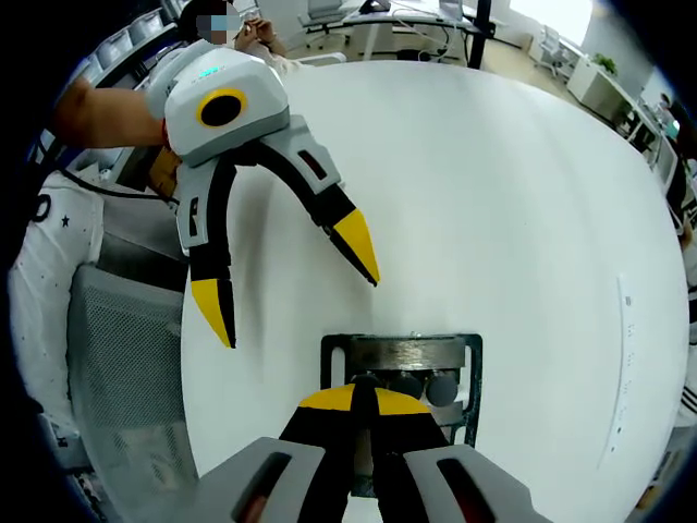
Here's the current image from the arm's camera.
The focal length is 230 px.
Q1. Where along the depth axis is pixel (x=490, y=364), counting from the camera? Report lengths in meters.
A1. 0.173 m

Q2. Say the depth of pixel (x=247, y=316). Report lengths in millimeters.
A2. 209 mm

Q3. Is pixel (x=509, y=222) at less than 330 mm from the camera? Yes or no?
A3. yes

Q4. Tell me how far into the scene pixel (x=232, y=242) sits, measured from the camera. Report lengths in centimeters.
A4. 23.3 cm

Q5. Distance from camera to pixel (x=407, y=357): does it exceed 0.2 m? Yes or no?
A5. no

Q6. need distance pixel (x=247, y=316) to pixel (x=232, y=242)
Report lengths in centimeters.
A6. 8.8 cm

